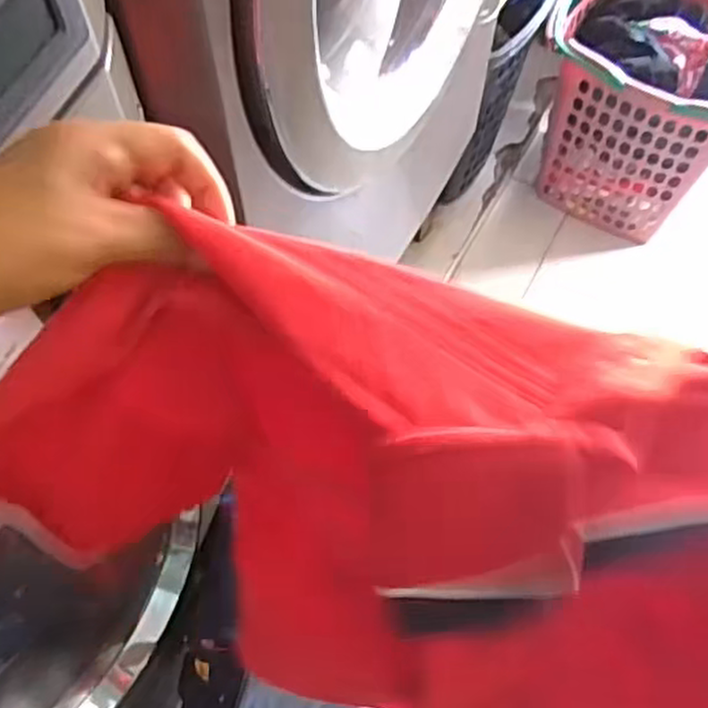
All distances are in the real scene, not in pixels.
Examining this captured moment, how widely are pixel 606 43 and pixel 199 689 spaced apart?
1317 mm

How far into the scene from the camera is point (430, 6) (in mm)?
919

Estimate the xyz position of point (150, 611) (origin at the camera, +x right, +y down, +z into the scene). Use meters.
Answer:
(-0.248, 0.321, 0.837)

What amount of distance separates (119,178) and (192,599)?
72.6cm

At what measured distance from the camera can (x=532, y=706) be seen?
419 millimetres

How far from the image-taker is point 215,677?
0.783 metres

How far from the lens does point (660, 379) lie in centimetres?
26.0

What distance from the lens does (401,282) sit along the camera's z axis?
29.5 cm

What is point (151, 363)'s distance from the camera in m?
0.297

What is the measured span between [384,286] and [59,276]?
120 mm

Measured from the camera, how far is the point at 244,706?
76.3 cm

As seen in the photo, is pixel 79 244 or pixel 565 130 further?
pixel 565 130

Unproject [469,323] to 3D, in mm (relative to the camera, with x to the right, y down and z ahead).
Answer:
(46, -9, 285)

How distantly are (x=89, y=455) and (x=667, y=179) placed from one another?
1.478 metres

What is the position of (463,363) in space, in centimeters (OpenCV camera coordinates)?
(4.1, 0.6, 26.9)

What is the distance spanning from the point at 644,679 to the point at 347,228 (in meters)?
1.001

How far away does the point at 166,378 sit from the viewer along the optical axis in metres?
0.301

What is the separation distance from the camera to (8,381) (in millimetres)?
297

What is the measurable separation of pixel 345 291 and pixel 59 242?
103 millimetres
